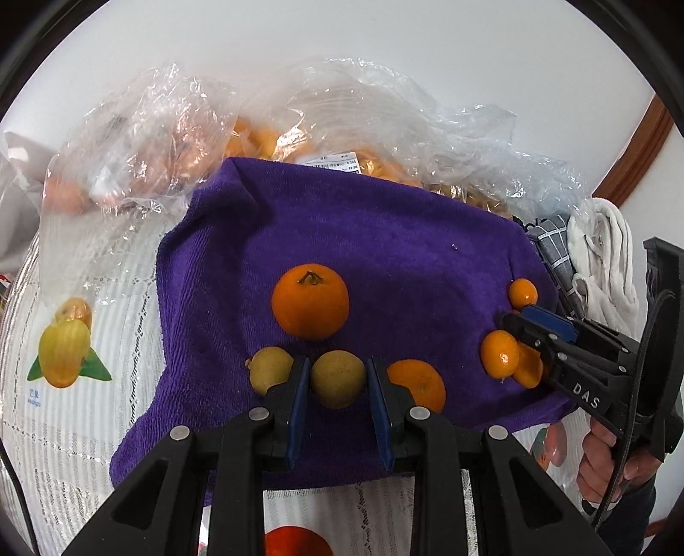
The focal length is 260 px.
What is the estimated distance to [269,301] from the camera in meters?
0.156

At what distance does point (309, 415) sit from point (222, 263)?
9.7 centimetres

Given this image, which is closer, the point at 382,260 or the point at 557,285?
the point at 382,260

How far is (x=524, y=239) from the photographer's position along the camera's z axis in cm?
25.3

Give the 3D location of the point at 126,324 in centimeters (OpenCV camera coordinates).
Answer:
(-13.2, 1.7, 12.4)

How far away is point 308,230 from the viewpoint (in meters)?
0.198

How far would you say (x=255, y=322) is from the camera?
0.147 metres

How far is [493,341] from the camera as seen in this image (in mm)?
165

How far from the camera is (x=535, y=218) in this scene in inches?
12.79

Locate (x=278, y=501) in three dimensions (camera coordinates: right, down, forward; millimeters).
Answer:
(-31, 105, 101)

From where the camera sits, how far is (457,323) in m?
0.189

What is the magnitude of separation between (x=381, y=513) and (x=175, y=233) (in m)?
0.193

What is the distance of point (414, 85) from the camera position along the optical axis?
0.193 m

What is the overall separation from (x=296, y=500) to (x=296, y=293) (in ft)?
0.359

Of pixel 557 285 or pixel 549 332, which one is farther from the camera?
pixel 557 285

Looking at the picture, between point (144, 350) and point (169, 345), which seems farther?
point (144, 350)

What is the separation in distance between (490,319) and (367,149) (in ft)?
0.634
